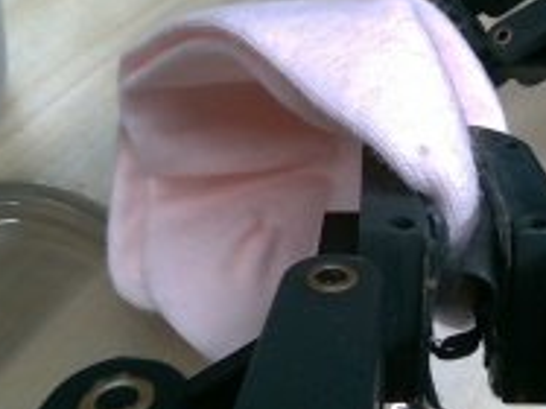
Along the camera's viewing axis, the spot at pixel column 480, row 153 is 9.5 centimeters out.
Seen from the camera, the spot at pixel column 202, row 316 lies at a depth of 13.7 centimeters.
Relative to the camera, the spot at pixel column 319, row 97 sits at a depth of 9.0 centimeters.
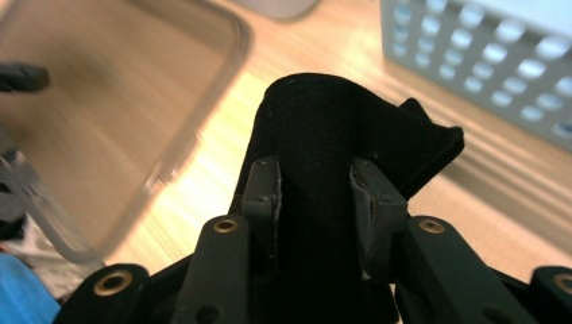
Along the camera's viewing axis, the black cloth at column 324, row 128 is 10.7 centimeters out.
Seen from the camera, the spot at pixel column 172, row 135 lies at a depth of 23.0 centimeters.
Relative to the camera, the spot at pixel column 254, row 87 sits at a depth of 21.8 centimeters.
